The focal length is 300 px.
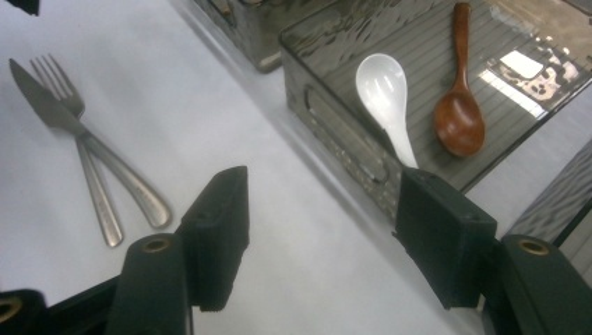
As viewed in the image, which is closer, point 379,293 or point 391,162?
point 391,162

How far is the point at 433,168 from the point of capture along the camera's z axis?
244 millimetres

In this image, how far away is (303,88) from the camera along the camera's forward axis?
217mm

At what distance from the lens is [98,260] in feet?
0.74

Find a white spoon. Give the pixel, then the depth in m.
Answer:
(383, 91), 0.255 m

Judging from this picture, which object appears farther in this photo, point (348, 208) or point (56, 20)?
point (56, 20)

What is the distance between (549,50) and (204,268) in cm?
36.8

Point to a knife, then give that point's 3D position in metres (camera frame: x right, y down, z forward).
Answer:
[131, 186], at (-0.134, 0.015, 0.247)

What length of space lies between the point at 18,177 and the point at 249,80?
0.698 ft

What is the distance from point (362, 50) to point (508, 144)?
15.2cm

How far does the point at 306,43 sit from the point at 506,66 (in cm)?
19.5

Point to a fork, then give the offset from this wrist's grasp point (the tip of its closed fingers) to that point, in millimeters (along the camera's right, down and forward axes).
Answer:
(98, 203), offset (-167, 22, 129)

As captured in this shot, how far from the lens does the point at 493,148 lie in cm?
24.9

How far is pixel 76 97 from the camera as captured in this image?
283mm

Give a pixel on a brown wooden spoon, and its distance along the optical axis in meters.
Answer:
(460, 117), 0.242 meters

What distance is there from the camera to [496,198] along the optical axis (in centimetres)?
23.5

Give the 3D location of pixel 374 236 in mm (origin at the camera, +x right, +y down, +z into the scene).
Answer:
(59, 52, 226)

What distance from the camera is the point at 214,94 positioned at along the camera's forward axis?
11.10 inches

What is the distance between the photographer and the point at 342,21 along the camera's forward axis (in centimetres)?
23.9

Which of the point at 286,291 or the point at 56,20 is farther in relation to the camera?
the point at 56,20

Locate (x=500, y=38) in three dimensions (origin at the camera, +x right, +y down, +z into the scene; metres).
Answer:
(0.201, -0.127, 0.296)
